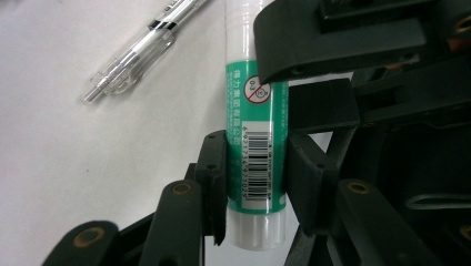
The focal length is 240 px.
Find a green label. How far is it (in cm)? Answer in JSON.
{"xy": [257, 101], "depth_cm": 7.5}
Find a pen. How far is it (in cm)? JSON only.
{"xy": [120, 75], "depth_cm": 13.6}
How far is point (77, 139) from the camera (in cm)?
13.4
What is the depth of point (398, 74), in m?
0.111
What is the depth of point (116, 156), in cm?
14.0
